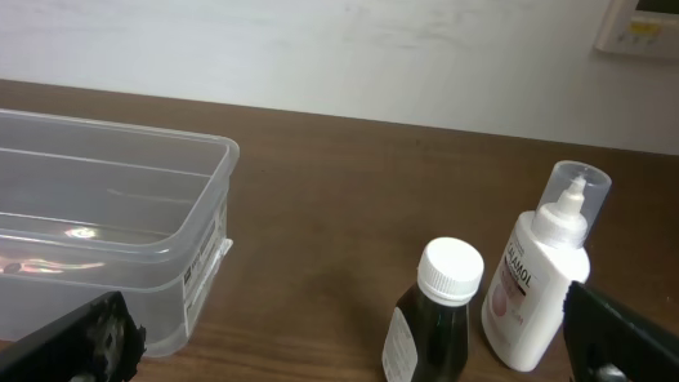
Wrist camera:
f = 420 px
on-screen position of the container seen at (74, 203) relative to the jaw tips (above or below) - above
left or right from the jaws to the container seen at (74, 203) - left
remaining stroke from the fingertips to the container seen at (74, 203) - 0.237m
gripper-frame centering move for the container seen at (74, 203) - left 0.222m; down 0.110m
